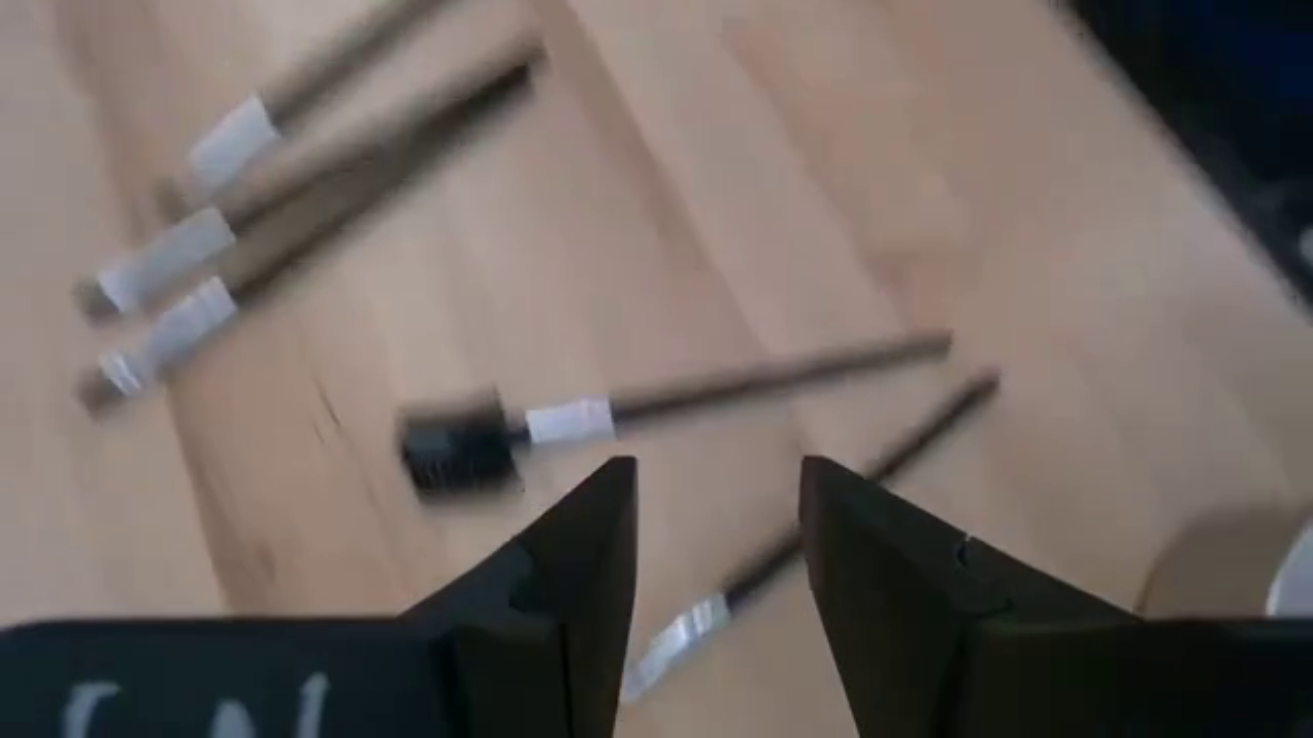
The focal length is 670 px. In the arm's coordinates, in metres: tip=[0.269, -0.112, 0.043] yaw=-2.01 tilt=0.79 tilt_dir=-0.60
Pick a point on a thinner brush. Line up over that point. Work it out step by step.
Thinner brush: pixel (768, 566)
Going straight down, the gripper lands at: (669, 549)
Gap right in the image ≈ 0.024 m
Gap up in the image ≈ -0.004 m
Image right, in the arm's axes = (cos(yaw), sin(yaw)) = (cos(-2.01), sin(-2.01)) = (-0.425, -0.905)
Image up, in the arm's axes = (-sin(yaw), cos(yaw)) = (0.905, -0.425)
Move = gap right * image right + gap up * image up = 0.024 * (-0.425, -0.905) + (-0.004) * (0.905, -0.425) = (-0.014, -0.020) m
Goal = tip + move = (0.269, -0.112) + (-0.014, -0.020) = (0.255, -0.132) m
Length of the move = sqrt((-0.014)^2 + (-0.020)^2) = 0.024 m
Lined up already (within 0.02 m)? 0.024 >= 0.02, so no
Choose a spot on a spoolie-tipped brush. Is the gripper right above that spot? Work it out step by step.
Spoolie-tipped brush: pixel (616, 419)
Going straight down, the gripper lands at: (669, 549)
Gap right in the image ≈ -0.014 m
Gap up in the image ≈ 0.031 m
Image right, in the arm's axes = (cos(yaw), sin(yaw)) = (cos(-2.01), sin(-2.01)) = (-0.425, -0.905)
Image up, in the arm's axes = (-sin(yaw), cos(yaw)) = (0.905, -0.425)
Move = gap right * image right + gap up * image up = -0.014 * (-0.425, -0.905) + 0.031 * (0.905, -0.425) = (0.034, -0.001) m
Goal = tip + move = (0.269, -0.112) + (0.034, -0.001) = (0.303, -0.113) m
Length of the move = sqrt(0.034^2 + (-0.001)^2) = 0.034 m
Lined up (within 0.02 m)? 0.034 >= 0.02, so no
